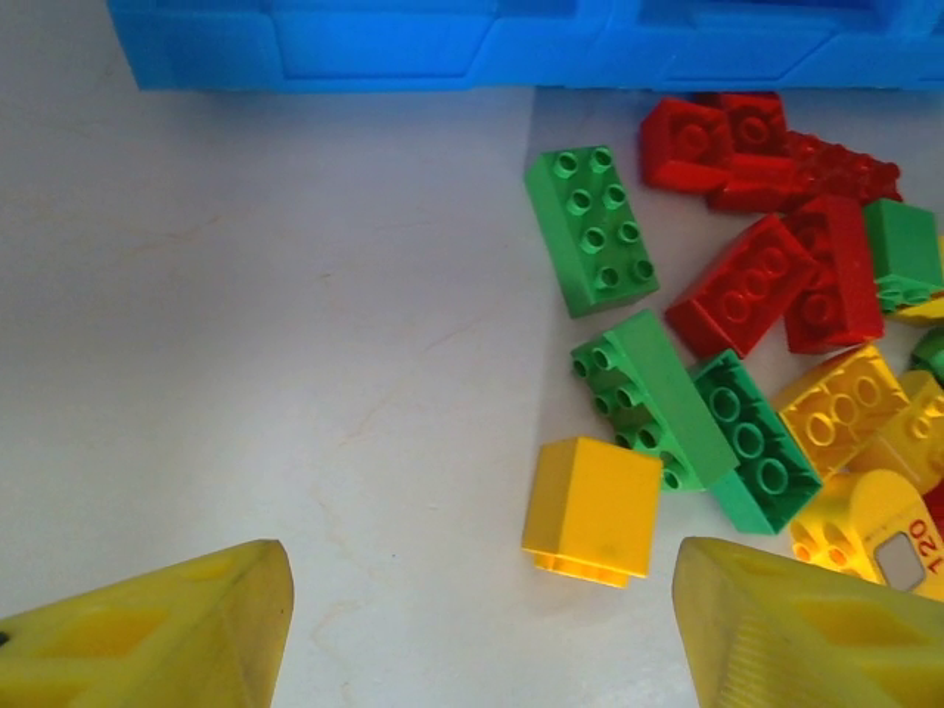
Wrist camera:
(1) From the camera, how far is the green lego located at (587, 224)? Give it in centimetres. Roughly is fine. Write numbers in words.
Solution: Twenty-two centimetres.
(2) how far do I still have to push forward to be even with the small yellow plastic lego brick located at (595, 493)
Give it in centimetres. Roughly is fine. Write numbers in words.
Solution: Eight centimetres.
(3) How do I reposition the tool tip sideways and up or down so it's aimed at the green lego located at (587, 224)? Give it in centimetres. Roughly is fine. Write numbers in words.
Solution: Four centimetres right; two centimetres up.
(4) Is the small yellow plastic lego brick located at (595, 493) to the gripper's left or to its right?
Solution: Right.
